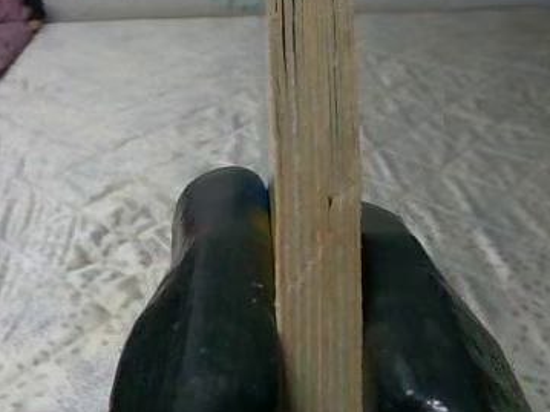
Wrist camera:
Looking at the spot at pixel (474, 238) and the spot at pixel (316, 120), the one further back is the spot at pixel (474, 238).
The spot at pixel (23, 236) lies at roughly 716 millimetres from the camera.
Looking through the camera, the spot at pixel (500, 290) is about 652 millimetres away.
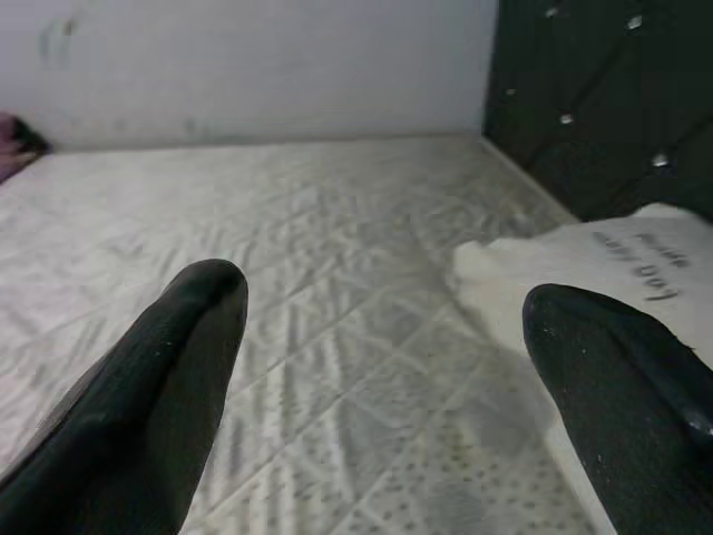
Looking at the spot at pixel (640, 375) and the spot at pixel (264, 261), the one further back is the spot at pixel (264, 261).
The spot at pixel (573, 332) lies at roughly 83 millimetres from the camera.
Looking through the camera, the spot at pixel (496, 509) is about 432 millimetres away.
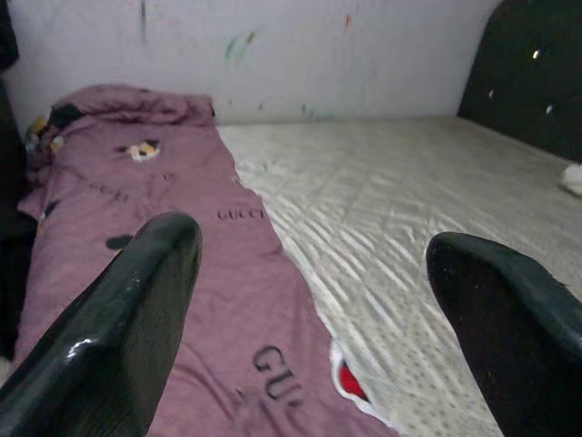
Looking at the spot at pixel (108, 173) and the spot at pixel (35, 147), the one further back is the spot at pixel (35, 147).
The spot at pixel (88, 141) lies at roughly 1039 millimetres from the camera.
Looking through the camera, the spot at pixel (416, 405) is about 487 millimetres away.
